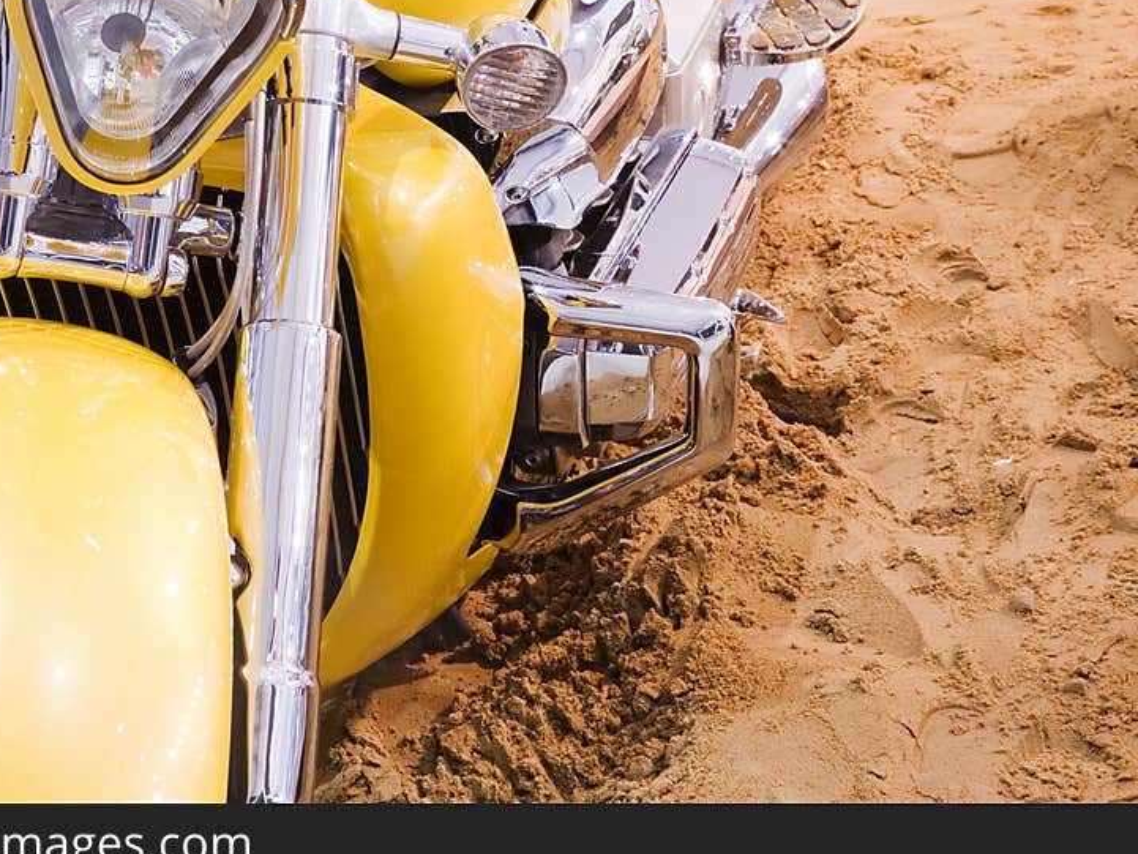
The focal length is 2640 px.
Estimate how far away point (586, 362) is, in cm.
234.2
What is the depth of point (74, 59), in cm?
178.6
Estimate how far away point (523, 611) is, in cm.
268.9
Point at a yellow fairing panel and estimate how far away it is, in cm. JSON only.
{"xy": [406, 349], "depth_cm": 218.0}
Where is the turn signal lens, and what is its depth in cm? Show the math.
Pixel: (512, 78)
Edge pixels: (494, 130), (529, 22)
Size in the image = √((529 - 494)² + (130 - 22)²) = 114 px
Real size ≈ 8.6 cm
Depth = focal length × real size / size in the image = 2640 × 8.6 / 114 = 199.2 cm
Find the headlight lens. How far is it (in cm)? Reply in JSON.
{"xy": [144, 46], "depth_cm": 179.4}
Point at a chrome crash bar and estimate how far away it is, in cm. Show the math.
Pixel: (655, 461)
Edge pixels: (573, 531), (674, 297)
Size in the image = √((674 - 573)² + (531 - 297)²) = 255 px
Real size ≈ 22.1 cm
Depth = focal length × real size / size in the image = 2640 × 22.1 / 255 = 228.8 cm
